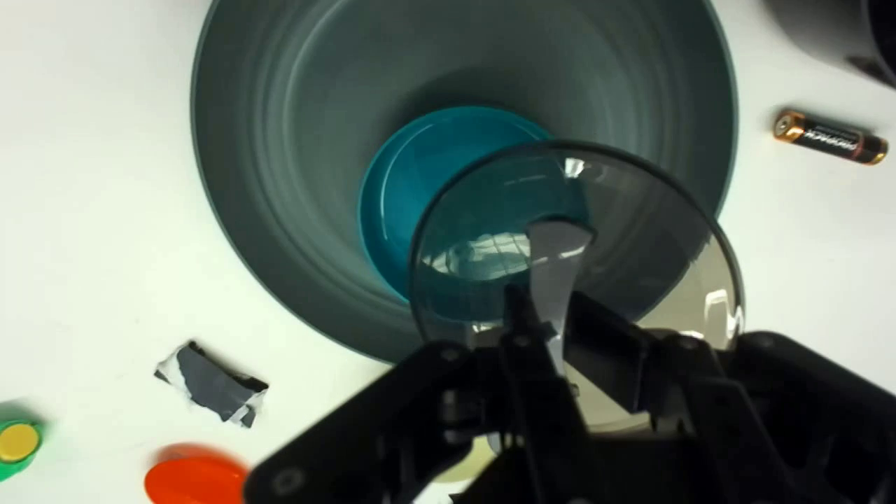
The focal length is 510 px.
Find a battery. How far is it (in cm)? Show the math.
Pixel: (832, 137)
Edges: (826, 153), (835, 120)
Size in pixels = √((835 - 826)² + (153 - 120)²) = 34 px
Physical size ≈ 1.5 cm
Depth = focal length × physical size / size in pixels = 510 × 1.5 / 34 = 22.5 cm
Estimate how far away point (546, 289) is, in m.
0.16
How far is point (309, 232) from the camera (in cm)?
29.7
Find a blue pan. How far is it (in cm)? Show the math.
Pixel: (412, 175)
Edges: (367, 253), (493, 108)
Size in pixels = √((493 - 367)² + (253 - 108)²) = 192 px
Physical size ≈ 9.7 cm
Depth = focal length × physical size / size in pixels = 510 × 9.7 / 192 = 25.8 cm
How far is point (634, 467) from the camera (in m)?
0.09
